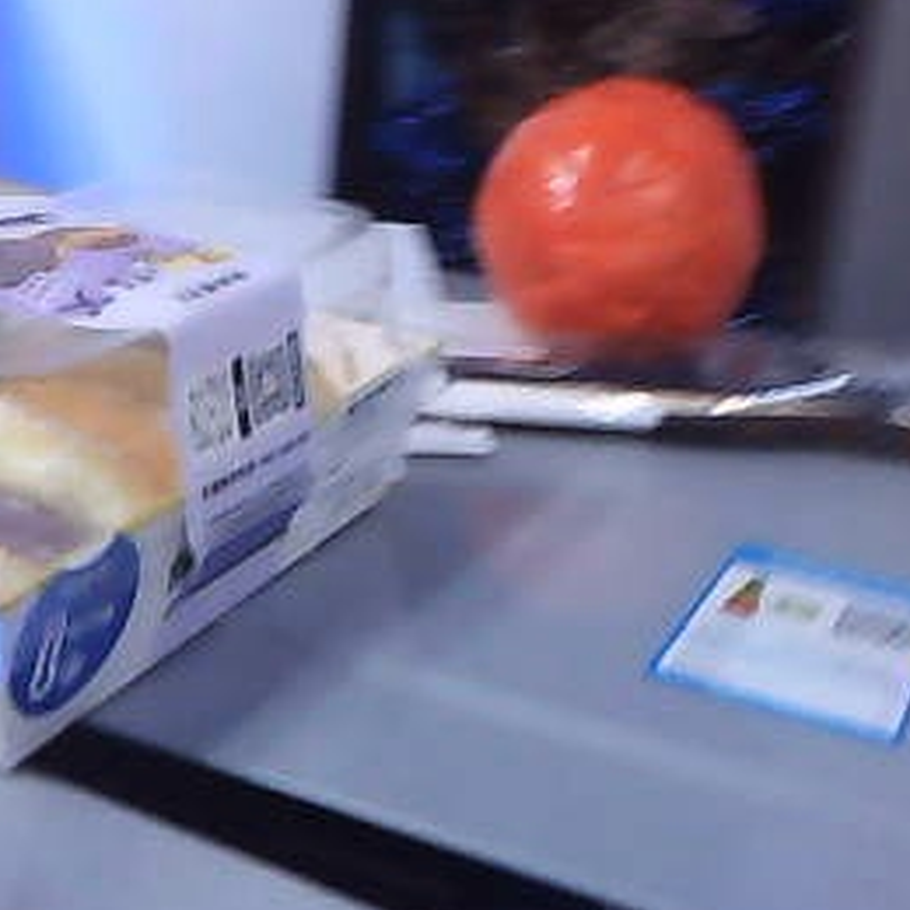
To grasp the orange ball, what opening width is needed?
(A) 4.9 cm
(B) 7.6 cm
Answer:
B
